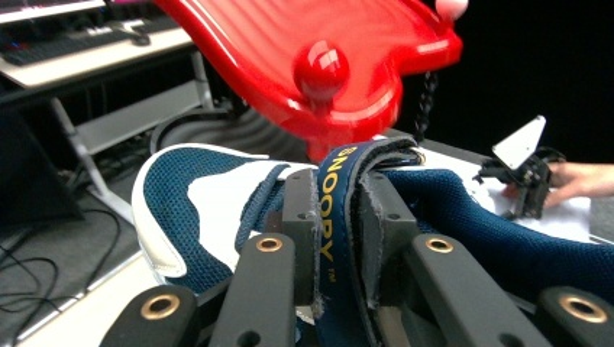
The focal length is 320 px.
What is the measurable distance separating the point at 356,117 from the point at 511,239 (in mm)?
117

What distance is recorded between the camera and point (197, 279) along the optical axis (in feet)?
0.357

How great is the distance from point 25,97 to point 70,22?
668 mm

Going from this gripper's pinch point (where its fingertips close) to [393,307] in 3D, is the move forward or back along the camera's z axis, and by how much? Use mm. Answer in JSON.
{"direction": "back", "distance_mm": 31}

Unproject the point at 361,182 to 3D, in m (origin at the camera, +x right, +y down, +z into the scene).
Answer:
(0.017, 0.003, 0.099)

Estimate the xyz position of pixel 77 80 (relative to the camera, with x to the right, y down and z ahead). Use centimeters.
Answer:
(-74.4, -30.4, 100.9)

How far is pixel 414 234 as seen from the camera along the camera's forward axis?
3.04 inches

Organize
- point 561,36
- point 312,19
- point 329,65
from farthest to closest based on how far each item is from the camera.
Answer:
point 561,36
point 312,19
point 329,65

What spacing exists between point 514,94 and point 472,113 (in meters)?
0.175

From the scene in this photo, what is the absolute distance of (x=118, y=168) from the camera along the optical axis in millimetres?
1937

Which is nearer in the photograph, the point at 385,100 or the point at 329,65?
the point at 329,65

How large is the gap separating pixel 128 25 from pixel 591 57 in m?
1.906

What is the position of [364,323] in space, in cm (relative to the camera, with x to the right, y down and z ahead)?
(1.6, 4.1, 8.6)

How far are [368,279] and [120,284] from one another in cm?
51.9

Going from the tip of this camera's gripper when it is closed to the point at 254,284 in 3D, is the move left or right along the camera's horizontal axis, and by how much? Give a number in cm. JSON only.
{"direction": "left", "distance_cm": 2.0}

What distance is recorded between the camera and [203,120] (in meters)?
0.414

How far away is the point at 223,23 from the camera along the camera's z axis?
21.3 centimetres

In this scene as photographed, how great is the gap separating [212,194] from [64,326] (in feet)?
1.499

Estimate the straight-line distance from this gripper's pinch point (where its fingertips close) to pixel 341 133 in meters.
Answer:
0.087

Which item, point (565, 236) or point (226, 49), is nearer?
point (226, 49)

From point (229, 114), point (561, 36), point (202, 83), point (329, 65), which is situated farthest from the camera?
point (202, 83)

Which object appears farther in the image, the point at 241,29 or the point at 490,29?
the point at 490,29

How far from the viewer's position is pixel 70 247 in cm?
148.9

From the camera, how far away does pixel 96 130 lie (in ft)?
5.332

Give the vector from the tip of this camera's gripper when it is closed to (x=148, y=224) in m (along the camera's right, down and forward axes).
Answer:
(-0.071, 0.012, 0.007)

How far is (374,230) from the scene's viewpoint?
0.083m

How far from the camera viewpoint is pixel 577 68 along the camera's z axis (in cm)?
110.3
